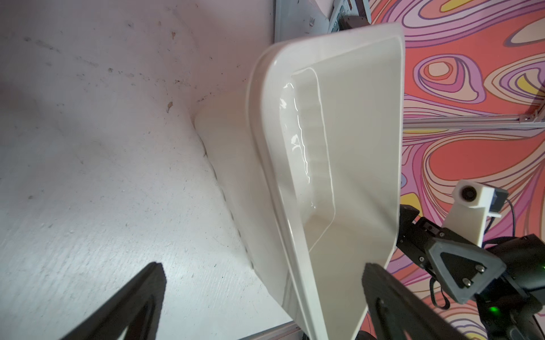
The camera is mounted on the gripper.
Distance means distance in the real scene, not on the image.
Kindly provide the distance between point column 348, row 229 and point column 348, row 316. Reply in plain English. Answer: Around 144 mm.
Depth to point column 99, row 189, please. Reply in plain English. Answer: The depth is 150 mm.
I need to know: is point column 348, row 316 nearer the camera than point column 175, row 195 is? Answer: No.
